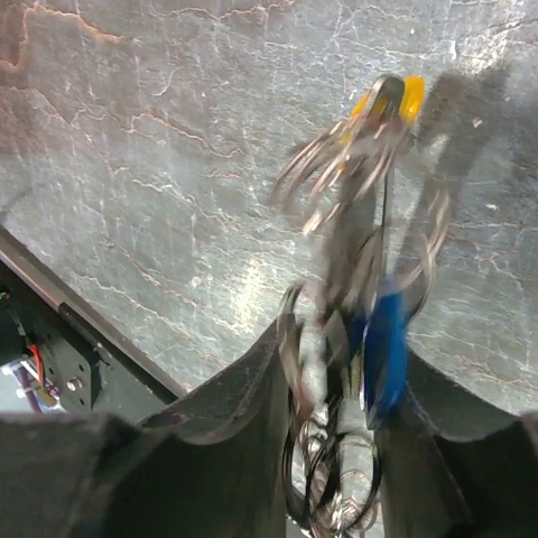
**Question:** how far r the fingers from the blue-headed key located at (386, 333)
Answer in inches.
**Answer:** The gap between the jaw tips and the blue-headed key located at (386, 333) is about 1.3 inches.

